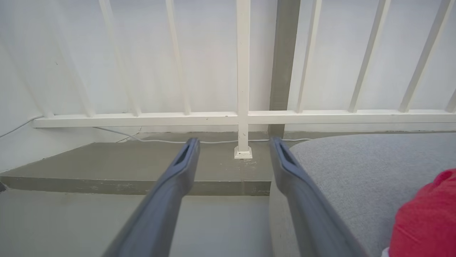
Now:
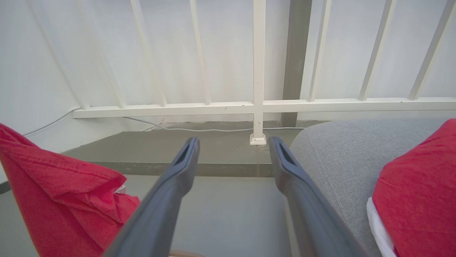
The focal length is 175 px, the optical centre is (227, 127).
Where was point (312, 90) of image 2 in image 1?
[300, 100]
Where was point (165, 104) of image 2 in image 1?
[139, 113]
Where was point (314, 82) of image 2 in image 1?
[302, 92]
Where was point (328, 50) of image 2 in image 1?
[316, 59]
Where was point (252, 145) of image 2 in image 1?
[236, 159]
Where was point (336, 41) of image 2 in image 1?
[324, 50]
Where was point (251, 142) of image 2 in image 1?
[236, 156]
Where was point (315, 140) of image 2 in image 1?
[306, 161]
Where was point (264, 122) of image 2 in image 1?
[250, 133]
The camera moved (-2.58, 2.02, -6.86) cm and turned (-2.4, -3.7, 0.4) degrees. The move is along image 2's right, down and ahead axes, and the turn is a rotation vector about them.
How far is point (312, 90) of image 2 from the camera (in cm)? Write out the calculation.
In image 1: (300, 100)
Lens distortion: small
Corrected for the turn = (300, 100) rotated by (2.4, 3.7, -0.4) degrees = (314, 91)
Disparity in x = 314 - 312 = 2 px, too small to triangulate
Depth: about 64.5 cm
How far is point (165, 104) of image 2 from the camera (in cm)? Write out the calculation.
In image 1: (139, 113)
Lens distortion: small
Corrected for the turn = (139, 113) rotated by (2.4, 3.7, -0.4) degrees = (152, 107)
Disparity in x = 152 - 165 = -13 px
Pixels from centre = 152 - 227 = -75 px
Depth = (focal length * move right - pixels from centre * move ahead) / disparity = (175 * (-2.58) - (-75) * (-6.86)) / (-13) = (-451.5 - 514.5) / (-13) = -966 / (-13) = 74.3 cm
